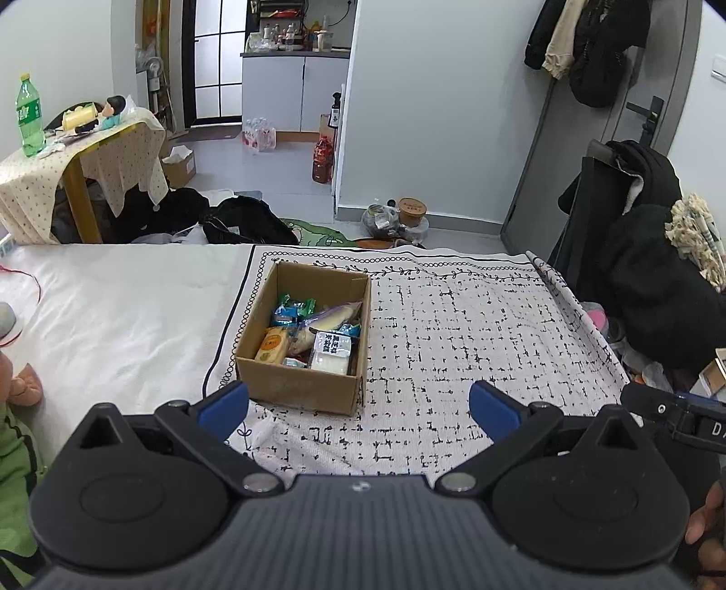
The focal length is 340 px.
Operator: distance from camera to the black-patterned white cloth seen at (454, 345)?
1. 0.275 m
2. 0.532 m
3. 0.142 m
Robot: 2.
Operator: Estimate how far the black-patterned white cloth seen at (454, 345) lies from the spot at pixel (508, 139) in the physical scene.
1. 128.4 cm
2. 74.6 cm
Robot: 1.
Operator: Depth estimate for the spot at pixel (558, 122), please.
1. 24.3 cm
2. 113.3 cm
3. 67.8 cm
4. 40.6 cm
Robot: 2.
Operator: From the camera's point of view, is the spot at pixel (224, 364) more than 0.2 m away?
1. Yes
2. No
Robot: 1.
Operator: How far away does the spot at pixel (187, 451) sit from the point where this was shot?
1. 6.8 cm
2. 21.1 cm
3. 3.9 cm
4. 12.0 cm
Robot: 1.
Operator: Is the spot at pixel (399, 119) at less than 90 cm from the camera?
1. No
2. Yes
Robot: 1.
